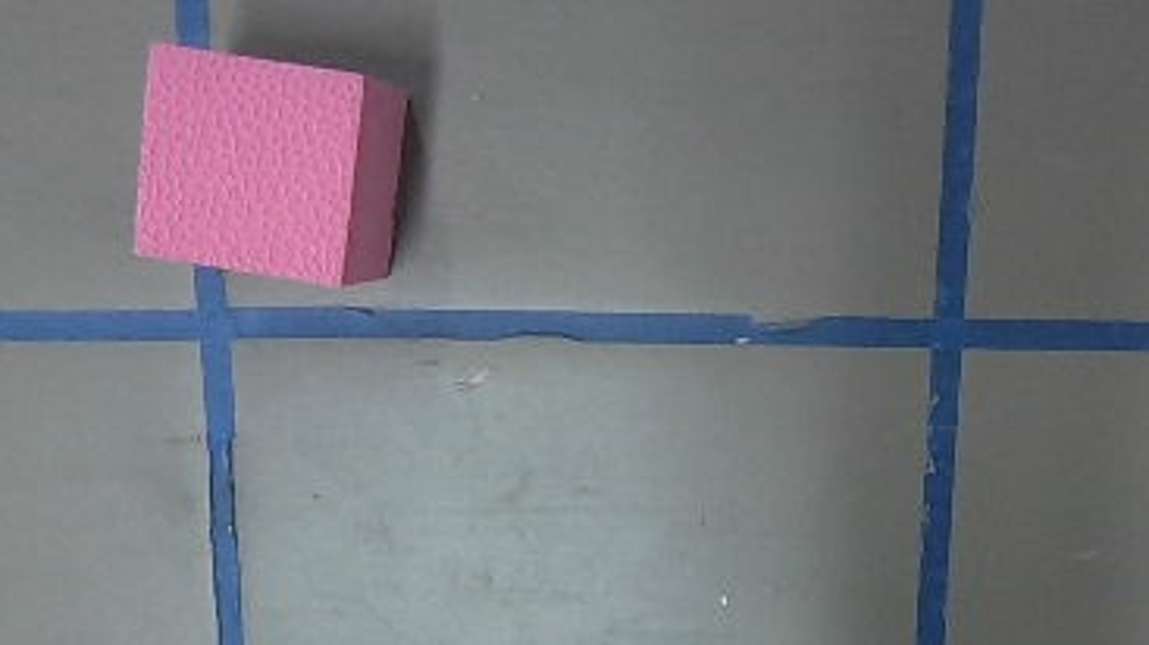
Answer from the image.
To fit around the pinkish-red block near (267, 158), the fingers should spread seven centimetres.
